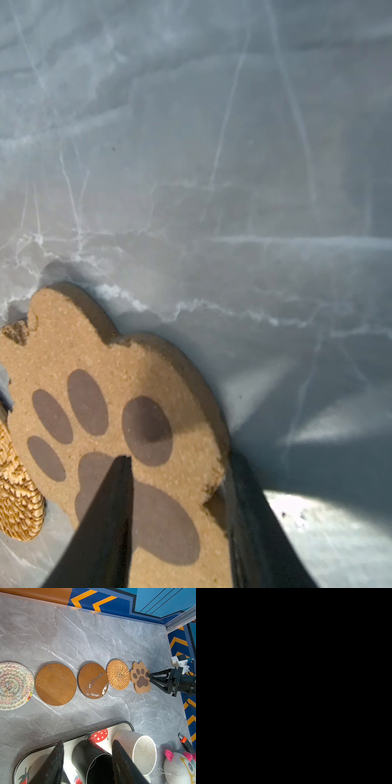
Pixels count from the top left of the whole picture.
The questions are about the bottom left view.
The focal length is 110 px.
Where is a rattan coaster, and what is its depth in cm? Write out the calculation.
Position in the image: (118, 674)
Endpoints: (114, 659), (122, 689)
Apparent span = sqrt((122 - 114)**2 + (689 - 659)**2) = 31 px
True span ~ 10.9 cm
Depth = focal length * true span / apparent span = 110 * 10.9 / 31 = 38.7 cm
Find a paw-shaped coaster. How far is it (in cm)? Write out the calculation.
Position in the image: (140, 677)
Endpoints: (139, 662), (141, 693)
Apparent span = sqrt((141 - 139)**2 + (693 - 662)**2) = 31 px
True span ~ 11.9 cm
Depth = focal length * true span / apparent span = 110 * 11.9 / 31 = 42.2 cm
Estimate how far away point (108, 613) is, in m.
0.450
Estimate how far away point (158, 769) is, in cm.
42.6
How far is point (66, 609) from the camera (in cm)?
35.8
